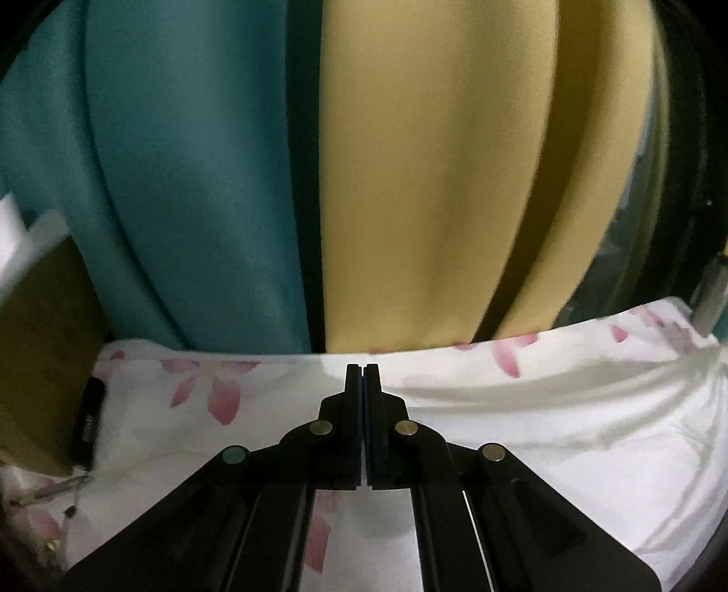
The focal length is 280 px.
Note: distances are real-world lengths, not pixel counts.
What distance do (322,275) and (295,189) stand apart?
0.058 meters

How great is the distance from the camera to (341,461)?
7.0cm

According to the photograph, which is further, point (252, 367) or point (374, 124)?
point (252, 367)

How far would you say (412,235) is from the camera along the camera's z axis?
0.154m

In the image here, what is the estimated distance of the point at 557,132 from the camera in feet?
0.402

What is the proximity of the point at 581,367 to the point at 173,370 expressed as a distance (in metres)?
0.378

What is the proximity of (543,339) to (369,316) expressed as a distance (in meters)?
0.193

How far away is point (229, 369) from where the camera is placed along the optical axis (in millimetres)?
196

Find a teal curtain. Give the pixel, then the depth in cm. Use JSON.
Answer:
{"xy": [182, 205], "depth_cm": 12.8}

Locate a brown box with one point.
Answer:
[41, 355]

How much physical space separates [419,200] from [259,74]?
4.34 inches

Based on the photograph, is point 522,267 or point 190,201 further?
point 522,267

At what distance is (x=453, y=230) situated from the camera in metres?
0.151

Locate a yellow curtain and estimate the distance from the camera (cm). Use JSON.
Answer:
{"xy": [432, 182], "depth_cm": 13.1}

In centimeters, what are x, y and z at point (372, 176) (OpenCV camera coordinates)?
(0.6, -6.1, 13.0)

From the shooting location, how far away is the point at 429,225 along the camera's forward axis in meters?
0.149

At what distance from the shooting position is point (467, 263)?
0.169 metres

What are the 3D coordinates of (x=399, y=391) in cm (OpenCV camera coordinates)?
(2.9, 6.9, 19.8)

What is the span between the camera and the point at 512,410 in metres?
0.183

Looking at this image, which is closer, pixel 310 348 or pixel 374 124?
pixel 374 124
